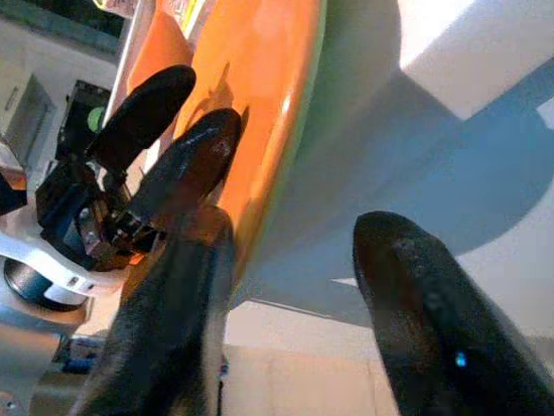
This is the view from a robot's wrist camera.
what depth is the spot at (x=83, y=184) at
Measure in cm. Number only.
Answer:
18
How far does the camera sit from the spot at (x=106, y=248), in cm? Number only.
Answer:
17
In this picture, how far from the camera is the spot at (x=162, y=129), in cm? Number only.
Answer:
24
